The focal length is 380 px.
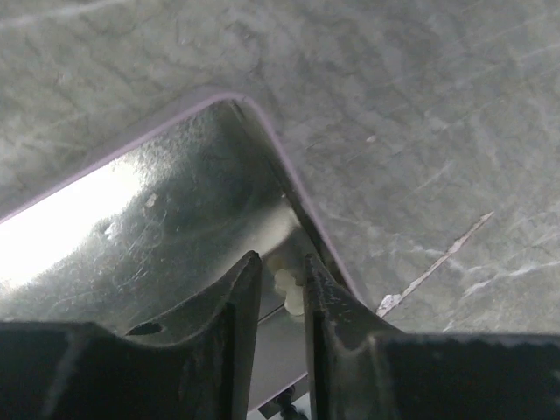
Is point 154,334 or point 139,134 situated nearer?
point 154,334

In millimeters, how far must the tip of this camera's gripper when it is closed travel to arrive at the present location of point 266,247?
39

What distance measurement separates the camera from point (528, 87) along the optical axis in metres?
0.204

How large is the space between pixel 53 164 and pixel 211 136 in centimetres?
6.1

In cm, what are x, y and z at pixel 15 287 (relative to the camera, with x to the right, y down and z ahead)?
(-10.8, 3.2, 15.8)

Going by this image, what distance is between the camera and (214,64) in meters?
0.152

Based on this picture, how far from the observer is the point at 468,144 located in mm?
205

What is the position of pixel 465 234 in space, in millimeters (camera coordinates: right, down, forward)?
(115, 15, 227)

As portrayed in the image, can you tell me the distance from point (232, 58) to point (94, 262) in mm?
104

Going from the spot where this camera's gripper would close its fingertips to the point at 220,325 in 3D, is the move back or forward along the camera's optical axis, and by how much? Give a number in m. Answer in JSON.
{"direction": "back", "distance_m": 0.069}

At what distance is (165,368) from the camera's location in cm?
4.8

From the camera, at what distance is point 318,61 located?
0.540 feet

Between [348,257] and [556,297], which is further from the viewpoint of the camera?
[556,297]

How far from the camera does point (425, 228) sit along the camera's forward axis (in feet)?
0.708

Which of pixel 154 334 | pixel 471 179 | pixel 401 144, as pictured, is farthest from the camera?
pixel 471 179

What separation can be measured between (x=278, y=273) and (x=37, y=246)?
0.106 metres

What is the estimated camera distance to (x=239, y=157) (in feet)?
0.553

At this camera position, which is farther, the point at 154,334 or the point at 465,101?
the point at 465,101

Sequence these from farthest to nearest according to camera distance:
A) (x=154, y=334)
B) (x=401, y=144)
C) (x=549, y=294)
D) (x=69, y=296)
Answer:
(x=549, y=294)
(x=401, y=144)
(x=69, y=296)
(x=154, y=334)

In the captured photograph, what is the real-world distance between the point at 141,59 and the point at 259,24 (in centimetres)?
4.8

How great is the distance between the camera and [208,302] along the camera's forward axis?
93 mm

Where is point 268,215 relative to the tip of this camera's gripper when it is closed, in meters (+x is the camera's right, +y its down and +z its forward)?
(-0.006, -0.016, 0.033)

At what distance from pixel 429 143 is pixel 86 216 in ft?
0.548

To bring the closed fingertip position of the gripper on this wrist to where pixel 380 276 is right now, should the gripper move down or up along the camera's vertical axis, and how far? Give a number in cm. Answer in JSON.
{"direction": "down", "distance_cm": 2.0}

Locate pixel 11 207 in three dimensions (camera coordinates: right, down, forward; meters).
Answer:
(-0.102, -0.001, 0.148)

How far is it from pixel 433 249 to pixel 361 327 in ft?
0.545

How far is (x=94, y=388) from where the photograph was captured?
3.3 centimetres
